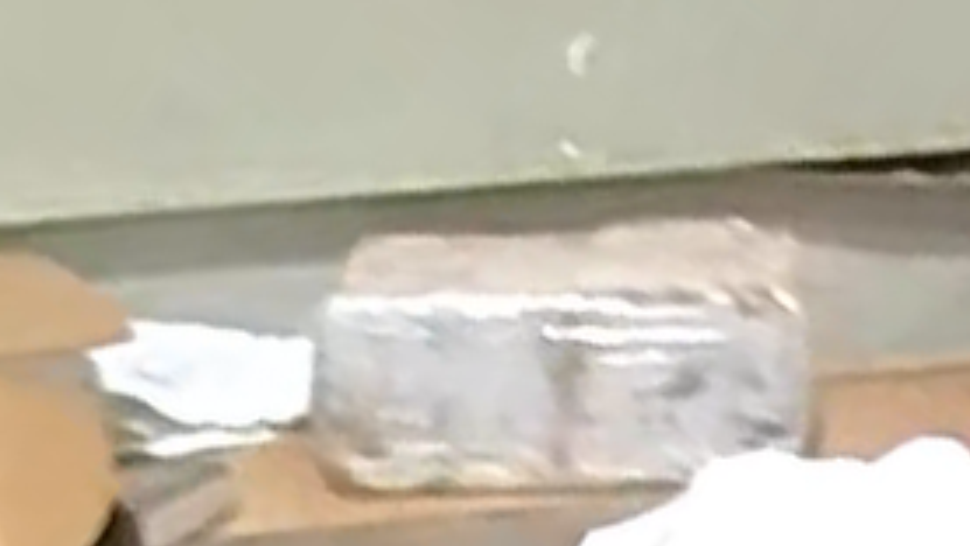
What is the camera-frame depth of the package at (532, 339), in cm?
117.6
